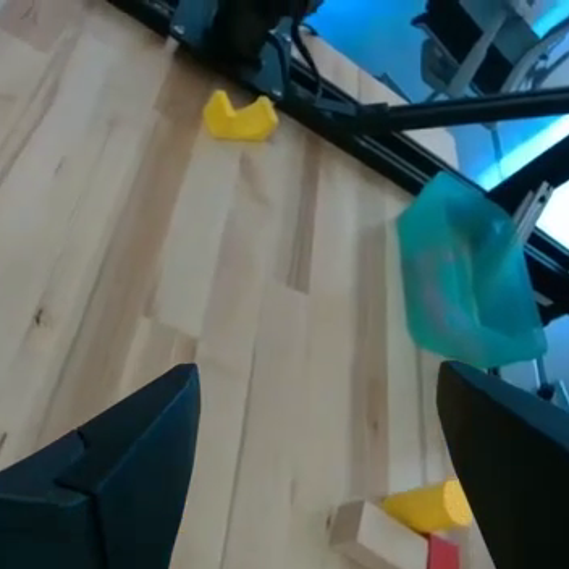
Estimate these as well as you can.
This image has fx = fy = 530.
[request] What planar move lines the claw up with the red block, no forward motion? I need it in cm. Reply in plain English.
[reply] Move the gripper 11.0cm to the right and 23.5cm down.
[request] What's the camera's distance to the yellow cylinder? I need it in cm. Reply in plain English.
[reply] Depth: 35.2cm.
[request] How should I move, left or right, to get my gripper in line with the yellow cylinder? Reply in plain English.
[reply] Going by the photo, right.
